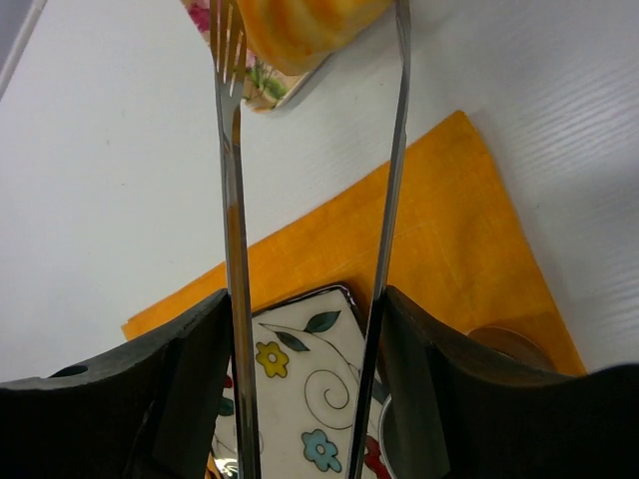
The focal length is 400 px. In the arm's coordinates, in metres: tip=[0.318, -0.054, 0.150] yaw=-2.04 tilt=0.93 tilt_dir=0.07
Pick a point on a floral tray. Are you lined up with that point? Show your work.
Floral tray: pixel (270, 87)
Going straight down, the gripper lands at: (420, 255)
Gap right in the picture ≈ -0.113 m
Gap up in the picture ≈ 0.117 m
Picture right, in the arm's axes = (cos(yaw), sin(yaw)) = (cos(-2.04), sin(-2.04)) = (-0.452, -0.892)
Picture up, in the arm's axes = (-sin(yaw), cos(yaw)) = (0.892, -0.452)
Move = gap right × picture right + gap up × picture up = -0.113 × (-0.452, -0.892) + 0.117 × (0.892, -0.452) = (0.155, 0.048) m
Target = tip + move = (0.318, -0.054) + (0.155, 0.048) = (0.473, -0.006) m
Length of the move = √(0.155² + 0.048²) = 0.162 m
Lined up (within 0.02 m)? 0.162 ≥ 0.02, so no
